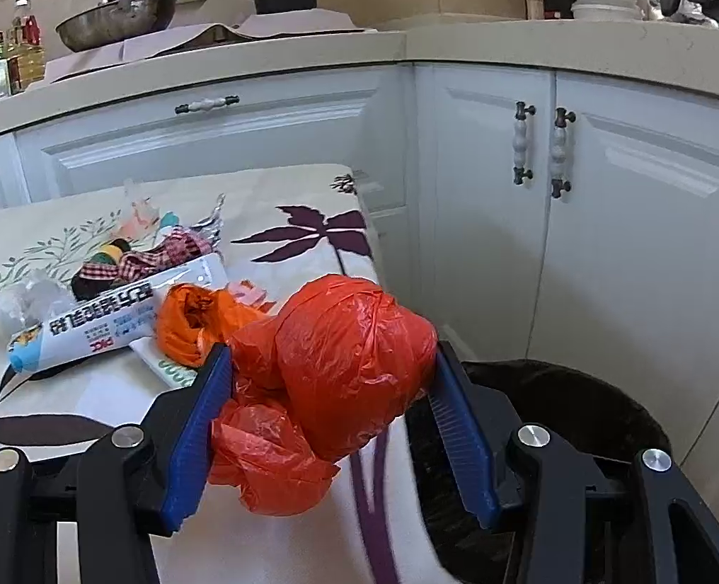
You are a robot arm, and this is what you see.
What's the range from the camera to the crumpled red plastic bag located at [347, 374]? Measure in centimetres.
10.1 cm
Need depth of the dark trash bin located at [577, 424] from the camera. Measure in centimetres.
41.8 cm
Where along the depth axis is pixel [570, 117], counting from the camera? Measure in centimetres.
46.9 cm
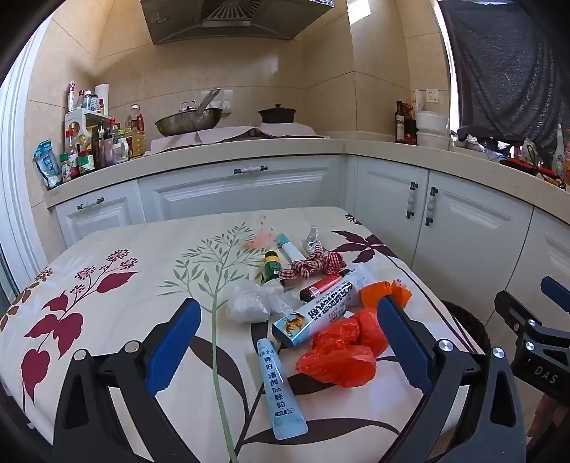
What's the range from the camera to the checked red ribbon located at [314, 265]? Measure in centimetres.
27.2 cm
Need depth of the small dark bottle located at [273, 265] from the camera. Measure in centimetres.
26.8 cm
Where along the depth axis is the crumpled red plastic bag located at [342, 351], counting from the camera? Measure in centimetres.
12.6 cm
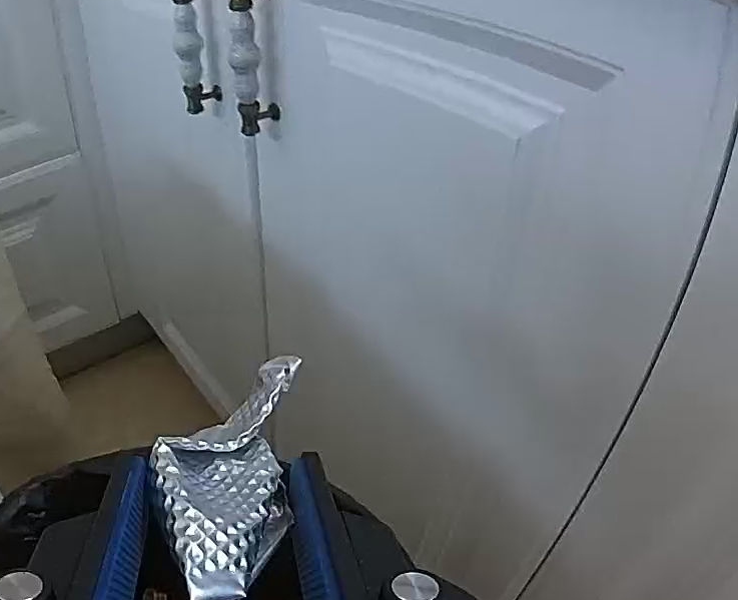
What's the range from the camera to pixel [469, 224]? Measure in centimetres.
33.4 cm
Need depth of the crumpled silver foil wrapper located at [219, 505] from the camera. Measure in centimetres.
10.7 cm
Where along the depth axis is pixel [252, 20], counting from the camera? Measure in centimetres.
38.0 cm
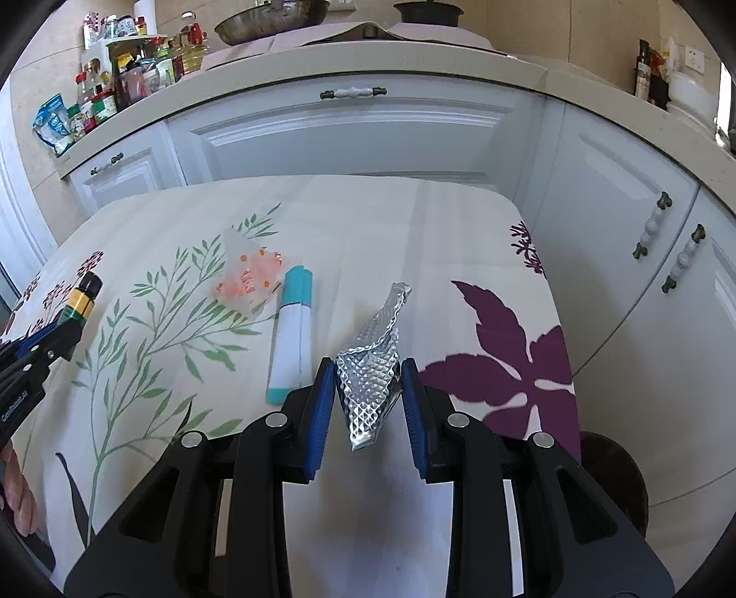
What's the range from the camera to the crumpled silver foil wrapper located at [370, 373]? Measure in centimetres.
11.6 cm
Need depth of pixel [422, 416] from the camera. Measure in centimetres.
8.0 cm
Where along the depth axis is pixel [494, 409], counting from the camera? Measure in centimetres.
12.2 cm
